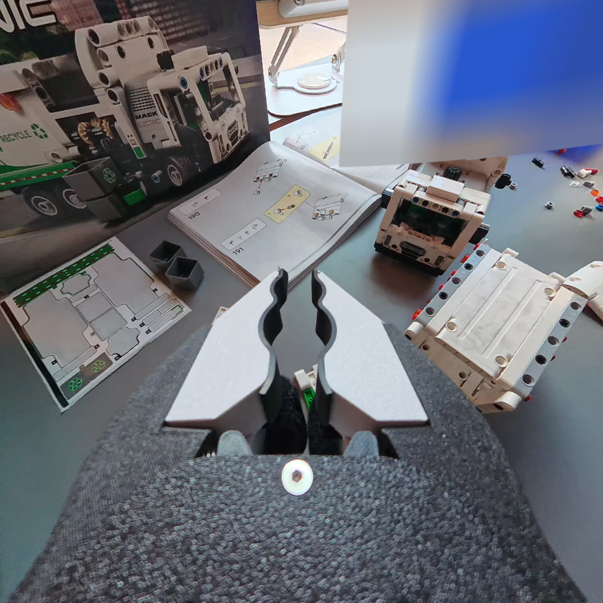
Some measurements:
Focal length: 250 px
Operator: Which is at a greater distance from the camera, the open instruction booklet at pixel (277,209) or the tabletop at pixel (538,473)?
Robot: the open instruction booklet
